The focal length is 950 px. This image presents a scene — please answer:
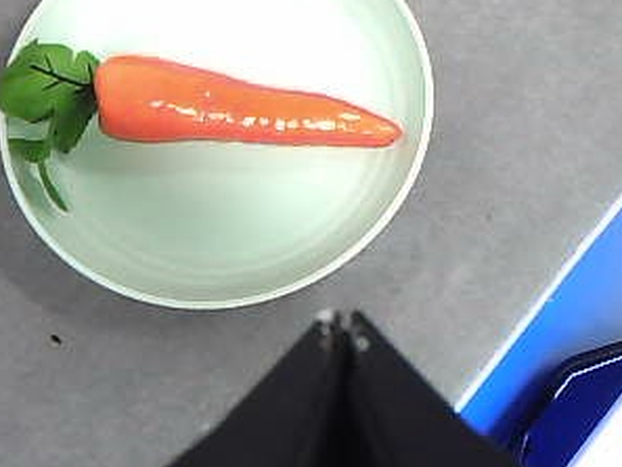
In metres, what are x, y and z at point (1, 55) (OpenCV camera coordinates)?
(-0.158, -0.091, 0.486)

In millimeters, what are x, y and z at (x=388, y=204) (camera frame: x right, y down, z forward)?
(35, -13, 433)

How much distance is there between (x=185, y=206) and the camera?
45.3 centimetres

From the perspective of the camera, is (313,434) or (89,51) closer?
(313,434)

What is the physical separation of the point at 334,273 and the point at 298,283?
0.03m

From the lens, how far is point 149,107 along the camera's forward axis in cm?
43.7

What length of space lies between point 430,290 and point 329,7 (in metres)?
0.15

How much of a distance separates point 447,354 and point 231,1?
20.7 cm

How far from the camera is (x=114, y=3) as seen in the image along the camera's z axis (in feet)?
1.57

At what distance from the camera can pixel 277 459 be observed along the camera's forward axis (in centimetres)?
9.2

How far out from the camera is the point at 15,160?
440 mm

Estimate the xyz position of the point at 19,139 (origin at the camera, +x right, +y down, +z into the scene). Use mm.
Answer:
(-135, -44, 445)

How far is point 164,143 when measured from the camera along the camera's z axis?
0.46 m

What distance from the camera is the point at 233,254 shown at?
1.460 ft

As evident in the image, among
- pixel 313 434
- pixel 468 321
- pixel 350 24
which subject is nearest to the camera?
pixel 313 434

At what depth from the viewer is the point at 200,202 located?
0.45 meters

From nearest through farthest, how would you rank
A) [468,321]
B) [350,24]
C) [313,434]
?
[313,434] < [468,321] < [350,24]

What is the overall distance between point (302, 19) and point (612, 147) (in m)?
0.17

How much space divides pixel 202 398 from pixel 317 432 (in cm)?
33.5

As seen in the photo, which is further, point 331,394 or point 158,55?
point 158,55

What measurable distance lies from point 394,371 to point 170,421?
332mm

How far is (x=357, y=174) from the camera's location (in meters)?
0.45
